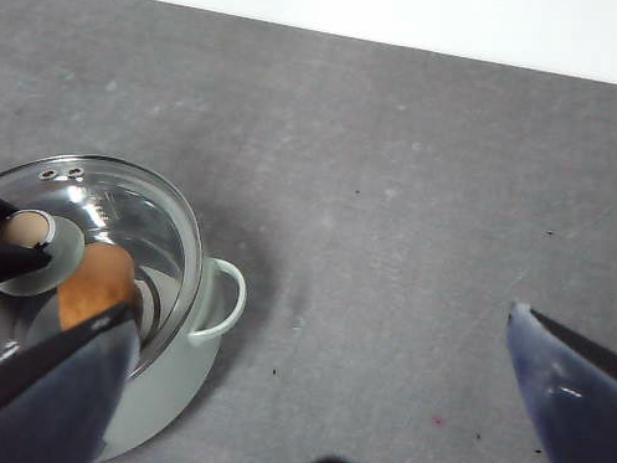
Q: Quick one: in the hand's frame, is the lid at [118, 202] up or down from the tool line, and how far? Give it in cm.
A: Down: 11.1 centimetres.
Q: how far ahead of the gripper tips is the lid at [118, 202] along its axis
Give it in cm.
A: Approximately 37.0 centimetres.
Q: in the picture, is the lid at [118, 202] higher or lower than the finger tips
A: Higher.
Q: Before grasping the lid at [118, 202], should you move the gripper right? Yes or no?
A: No.
